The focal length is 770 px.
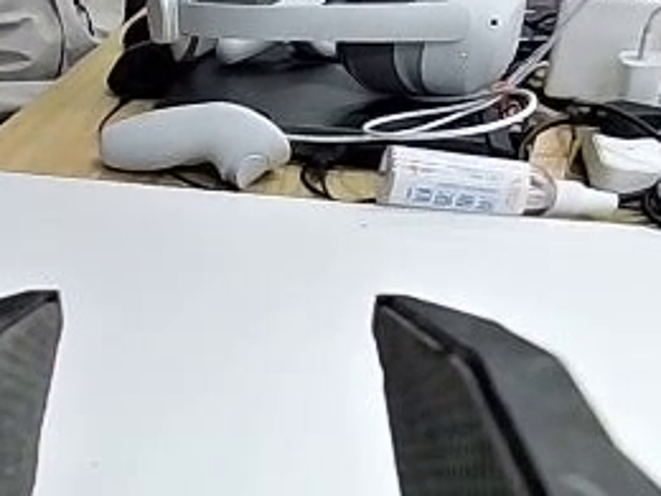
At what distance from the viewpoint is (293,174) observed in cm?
56.7

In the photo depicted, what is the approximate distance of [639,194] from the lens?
53.5 centimetres

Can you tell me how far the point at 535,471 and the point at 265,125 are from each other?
0.48 m

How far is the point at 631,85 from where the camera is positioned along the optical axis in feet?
1.97

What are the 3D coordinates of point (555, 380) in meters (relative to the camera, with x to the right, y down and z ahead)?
(0.020, 0.012, 0.072)

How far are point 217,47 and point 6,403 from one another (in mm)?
685

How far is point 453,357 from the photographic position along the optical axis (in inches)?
2.97

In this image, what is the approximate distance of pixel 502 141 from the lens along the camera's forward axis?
585 mm

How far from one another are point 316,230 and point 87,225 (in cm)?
14.1

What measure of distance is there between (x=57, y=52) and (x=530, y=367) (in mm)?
1001

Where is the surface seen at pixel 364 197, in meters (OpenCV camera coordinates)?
(0.022, -0.035, 0.542)

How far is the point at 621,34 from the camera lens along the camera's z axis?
0.61m

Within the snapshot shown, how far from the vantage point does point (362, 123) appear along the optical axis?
0.60 m

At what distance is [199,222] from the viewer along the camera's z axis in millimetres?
475

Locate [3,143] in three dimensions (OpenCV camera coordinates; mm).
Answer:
(-262, -85, 596)

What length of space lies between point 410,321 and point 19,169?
53.1cm

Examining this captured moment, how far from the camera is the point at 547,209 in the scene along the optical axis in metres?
0.51
